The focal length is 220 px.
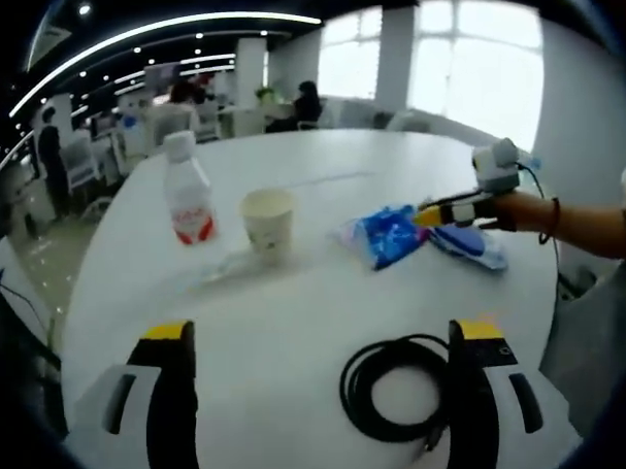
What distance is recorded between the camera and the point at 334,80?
338.0cm

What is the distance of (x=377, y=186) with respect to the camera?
50.5 cm

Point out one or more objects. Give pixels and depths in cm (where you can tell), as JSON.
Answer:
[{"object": "white tabletop", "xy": [290, 298], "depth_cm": 24.0}, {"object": "black cable coil", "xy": [399, 386]}]

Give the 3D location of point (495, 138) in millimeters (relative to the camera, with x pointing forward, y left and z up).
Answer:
(1508, -1882, 987)

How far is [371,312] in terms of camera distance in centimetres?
22.6

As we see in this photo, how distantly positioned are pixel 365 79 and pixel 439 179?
3223 millimetres

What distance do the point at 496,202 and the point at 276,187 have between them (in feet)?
1.38

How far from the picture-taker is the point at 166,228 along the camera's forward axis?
0.33 metres

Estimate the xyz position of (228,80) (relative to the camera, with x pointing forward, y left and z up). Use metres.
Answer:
(4.293, 2.210, 3.909)

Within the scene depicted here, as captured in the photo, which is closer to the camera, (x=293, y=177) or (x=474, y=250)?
(x=474, y=250)

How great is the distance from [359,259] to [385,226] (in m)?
0.07

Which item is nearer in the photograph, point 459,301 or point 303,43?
point 459,301

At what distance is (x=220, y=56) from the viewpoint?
3879 millimetres

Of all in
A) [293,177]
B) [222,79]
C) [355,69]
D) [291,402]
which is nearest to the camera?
[291,402]

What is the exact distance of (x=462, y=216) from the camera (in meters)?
0.26

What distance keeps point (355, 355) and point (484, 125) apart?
8.503 ft

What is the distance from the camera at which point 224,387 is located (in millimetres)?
150

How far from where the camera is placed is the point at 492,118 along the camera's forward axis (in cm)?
144.7
